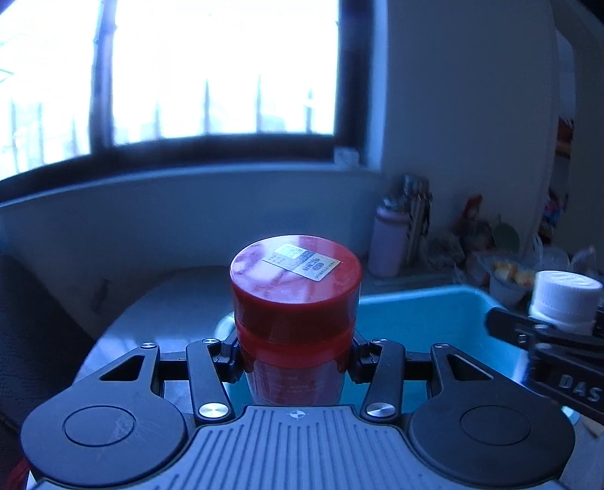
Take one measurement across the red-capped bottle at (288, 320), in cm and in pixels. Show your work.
Real span ≈ 4.2 cm
Opposite edges: (234, 320), (355, 320)
Apparent span = 355 - 234 = 121 px
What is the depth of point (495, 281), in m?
0.548
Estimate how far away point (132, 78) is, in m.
0.555
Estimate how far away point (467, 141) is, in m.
0.630
